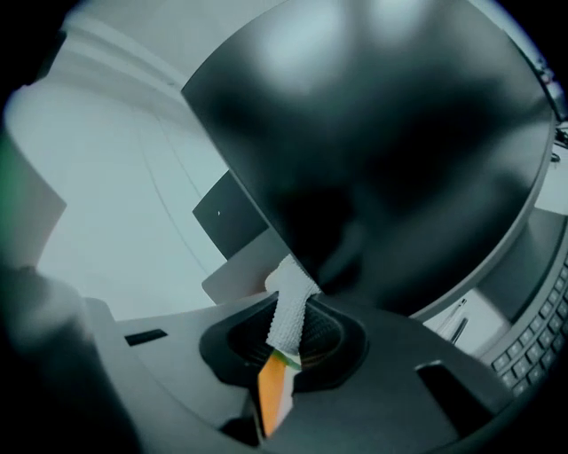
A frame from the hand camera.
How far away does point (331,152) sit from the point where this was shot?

About 6.5cm

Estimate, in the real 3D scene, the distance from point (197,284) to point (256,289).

About 46.0cm

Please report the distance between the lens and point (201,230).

About 73.1cm

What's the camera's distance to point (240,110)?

About 7.2cm

